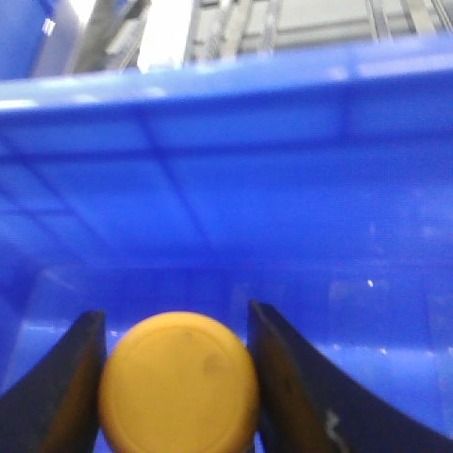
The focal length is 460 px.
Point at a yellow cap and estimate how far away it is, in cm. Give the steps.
Location: (180, 391)
Opposite edges: (101, 382), (256, 382)
Span in pixels = 256 - 101 = 155 px
True span ≈ 3.2 cm
Depth = focal length × true span / span in pixels = 460 × 3.2 / 155 = 9.5 cm
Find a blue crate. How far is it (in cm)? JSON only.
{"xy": [299, 181], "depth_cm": 19.4}
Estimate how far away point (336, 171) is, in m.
0.184
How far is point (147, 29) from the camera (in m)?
0.430
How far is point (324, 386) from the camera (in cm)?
7.7
